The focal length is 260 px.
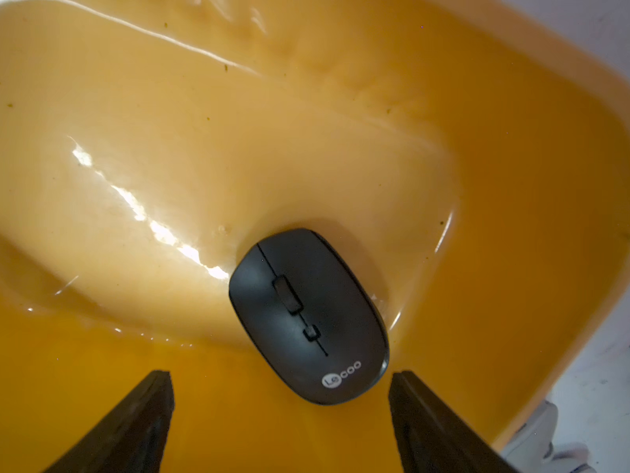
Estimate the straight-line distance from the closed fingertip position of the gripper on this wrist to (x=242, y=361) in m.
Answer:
0.073

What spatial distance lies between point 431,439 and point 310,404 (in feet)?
0.335

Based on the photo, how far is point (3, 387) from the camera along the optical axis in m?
0.104

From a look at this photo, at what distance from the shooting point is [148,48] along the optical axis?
0.099 m

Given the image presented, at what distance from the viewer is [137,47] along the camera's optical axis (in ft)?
0.323

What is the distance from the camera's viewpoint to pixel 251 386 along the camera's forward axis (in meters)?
0.150

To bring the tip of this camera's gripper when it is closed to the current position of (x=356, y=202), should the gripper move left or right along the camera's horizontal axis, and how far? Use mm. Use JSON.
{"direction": "right", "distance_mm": 29}

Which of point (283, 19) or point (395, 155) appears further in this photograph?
point (395, 155)

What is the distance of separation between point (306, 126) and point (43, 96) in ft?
0.355

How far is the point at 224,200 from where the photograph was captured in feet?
0.408

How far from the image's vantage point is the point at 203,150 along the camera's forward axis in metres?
0.115

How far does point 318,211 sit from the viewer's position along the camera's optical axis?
0.443 ft

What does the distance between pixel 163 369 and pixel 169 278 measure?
4.6 cm

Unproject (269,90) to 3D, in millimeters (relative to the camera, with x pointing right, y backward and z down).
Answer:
(-20, -112, -58)

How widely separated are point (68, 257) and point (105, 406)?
6.9cm

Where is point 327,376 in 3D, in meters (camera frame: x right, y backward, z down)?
(0.005, -0.135, 0.066)

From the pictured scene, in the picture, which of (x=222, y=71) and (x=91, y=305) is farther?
(x=91, y=305)

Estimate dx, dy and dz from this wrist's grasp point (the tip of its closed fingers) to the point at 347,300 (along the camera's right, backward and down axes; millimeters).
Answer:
(23, -32, -23)

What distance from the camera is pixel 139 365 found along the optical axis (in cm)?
13.2

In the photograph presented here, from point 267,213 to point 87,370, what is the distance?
0.116m

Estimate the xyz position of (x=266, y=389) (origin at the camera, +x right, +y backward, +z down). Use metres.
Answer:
(-0.029, -0.152, 0.083)

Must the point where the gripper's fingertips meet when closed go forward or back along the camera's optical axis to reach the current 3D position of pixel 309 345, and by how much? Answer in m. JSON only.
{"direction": "forward", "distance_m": 0.036}

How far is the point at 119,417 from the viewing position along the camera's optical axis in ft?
0.221

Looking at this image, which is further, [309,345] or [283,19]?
[309,345]
